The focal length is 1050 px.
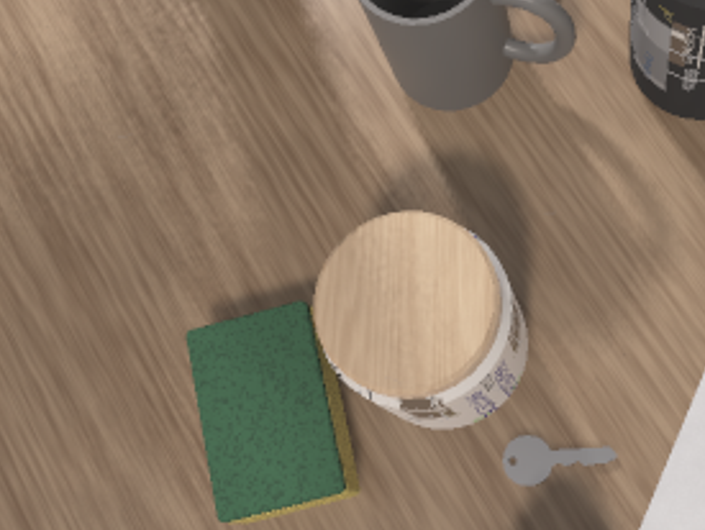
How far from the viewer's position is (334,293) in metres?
0.424

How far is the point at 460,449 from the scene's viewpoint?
1.646 ft

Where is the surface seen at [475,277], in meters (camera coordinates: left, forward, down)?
(-0.048, 0.411, 0.005)

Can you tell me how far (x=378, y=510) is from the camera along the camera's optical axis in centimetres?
50.4

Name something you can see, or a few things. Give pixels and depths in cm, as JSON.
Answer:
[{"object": "sponge", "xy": [270, 416], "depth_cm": 49.3}]

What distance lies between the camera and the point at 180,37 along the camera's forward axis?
59.6 centimetres

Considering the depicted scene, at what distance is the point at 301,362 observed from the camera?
1.626ft

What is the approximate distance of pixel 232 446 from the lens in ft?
1.618

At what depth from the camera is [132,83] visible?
595 millimetres

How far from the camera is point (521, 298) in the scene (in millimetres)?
513

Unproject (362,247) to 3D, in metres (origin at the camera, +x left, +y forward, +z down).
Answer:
(-0.004, 0.426, -0.007)
